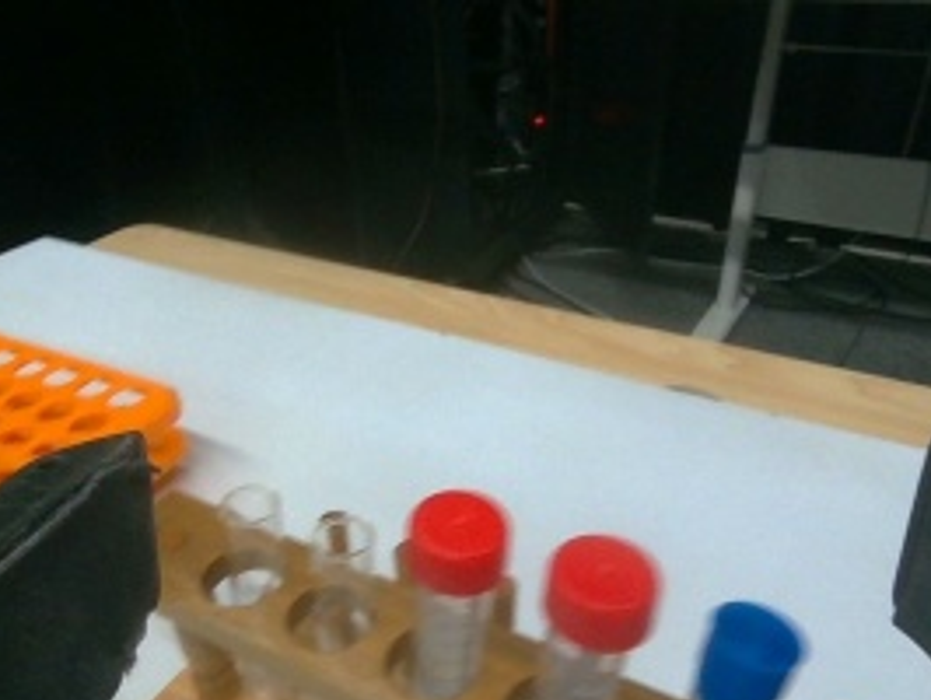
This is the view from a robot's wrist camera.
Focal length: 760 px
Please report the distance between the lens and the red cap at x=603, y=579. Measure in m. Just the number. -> 0.137
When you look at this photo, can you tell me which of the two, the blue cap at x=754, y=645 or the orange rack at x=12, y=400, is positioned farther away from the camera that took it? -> orange rack
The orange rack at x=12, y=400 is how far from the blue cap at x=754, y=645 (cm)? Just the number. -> 34.5
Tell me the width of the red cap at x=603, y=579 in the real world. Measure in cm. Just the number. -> 1.9
